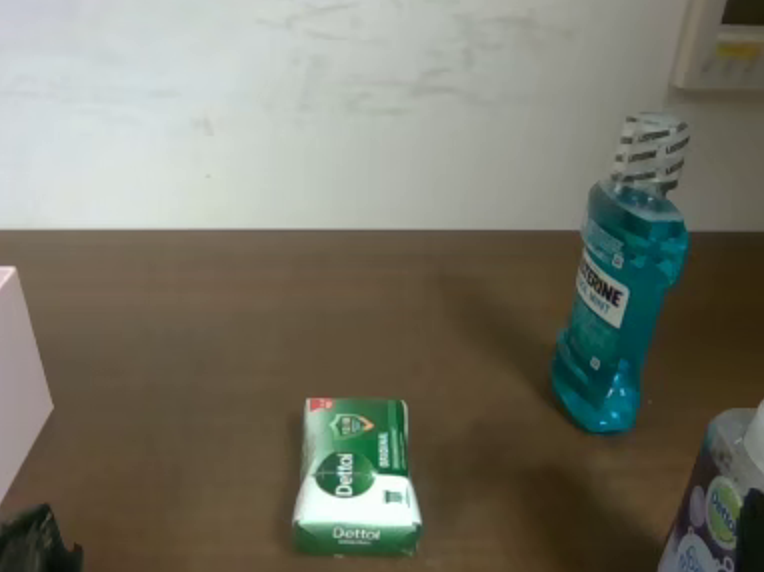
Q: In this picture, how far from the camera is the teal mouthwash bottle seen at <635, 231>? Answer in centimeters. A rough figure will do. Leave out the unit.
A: 33
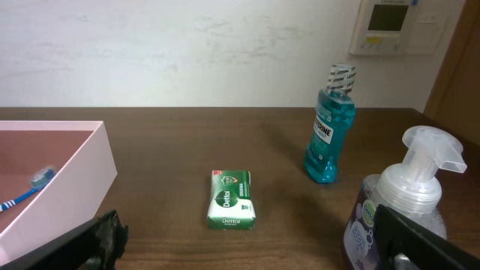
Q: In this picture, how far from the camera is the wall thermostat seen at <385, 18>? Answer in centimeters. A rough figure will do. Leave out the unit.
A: 55
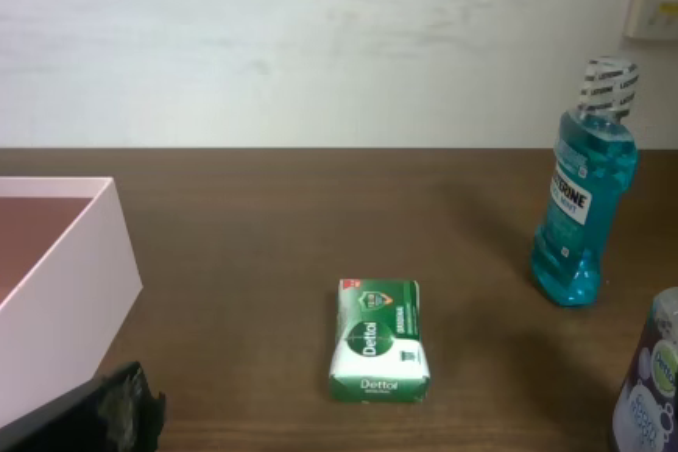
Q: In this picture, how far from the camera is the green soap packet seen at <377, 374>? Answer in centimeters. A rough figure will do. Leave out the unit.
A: 28
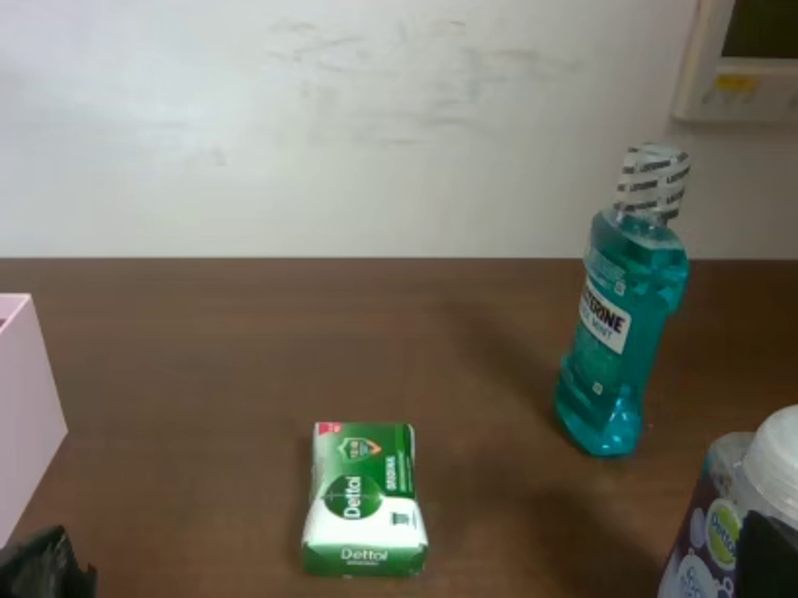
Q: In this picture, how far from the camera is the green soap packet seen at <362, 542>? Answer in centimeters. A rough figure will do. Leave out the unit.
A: 28
